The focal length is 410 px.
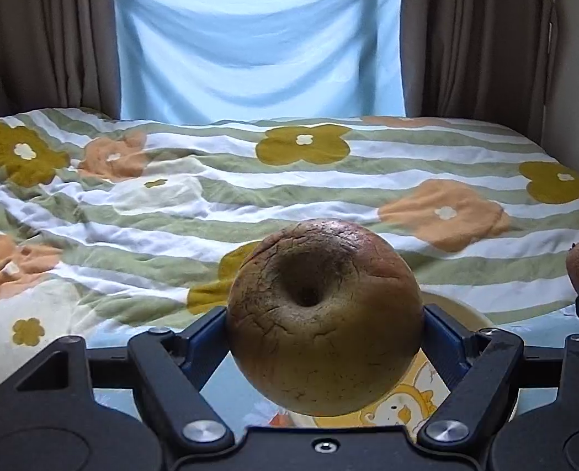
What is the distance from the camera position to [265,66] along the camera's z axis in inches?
58.72

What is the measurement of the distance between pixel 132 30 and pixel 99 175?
691 mm

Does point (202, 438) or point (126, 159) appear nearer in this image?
point (202, 438)

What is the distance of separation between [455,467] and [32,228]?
43.11 inches

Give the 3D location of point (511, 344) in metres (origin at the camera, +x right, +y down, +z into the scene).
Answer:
(0.055, 0.028, 0.090)

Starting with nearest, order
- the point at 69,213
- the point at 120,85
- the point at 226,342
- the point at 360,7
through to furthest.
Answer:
the point at 226,342 → the point at 69,213 → the point at 360,7 → the point at 120,85

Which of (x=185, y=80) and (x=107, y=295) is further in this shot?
(x=185, y=80)

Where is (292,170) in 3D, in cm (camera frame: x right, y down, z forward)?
(0.6, -16.4, 104.6)

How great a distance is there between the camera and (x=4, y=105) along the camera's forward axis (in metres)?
1.317

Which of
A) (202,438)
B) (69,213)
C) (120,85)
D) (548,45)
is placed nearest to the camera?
(202,438)

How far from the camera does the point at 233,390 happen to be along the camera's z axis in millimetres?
353

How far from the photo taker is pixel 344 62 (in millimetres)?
1485

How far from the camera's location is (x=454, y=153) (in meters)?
1.090

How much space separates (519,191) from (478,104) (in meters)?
0.601

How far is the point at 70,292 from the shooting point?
73.7cm

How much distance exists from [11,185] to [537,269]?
4.259ft

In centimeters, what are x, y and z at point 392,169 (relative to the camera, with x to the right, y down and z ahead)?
(26.2, -16.8, 102.7)

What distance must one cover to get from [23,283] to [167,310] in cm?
35.9

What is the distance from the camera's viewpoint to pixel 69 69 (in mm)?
1320

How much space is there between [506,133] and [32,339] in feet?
4.759

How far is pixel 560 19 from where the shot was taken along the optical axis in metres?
1.058

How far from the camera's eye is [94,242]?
0.885 meters
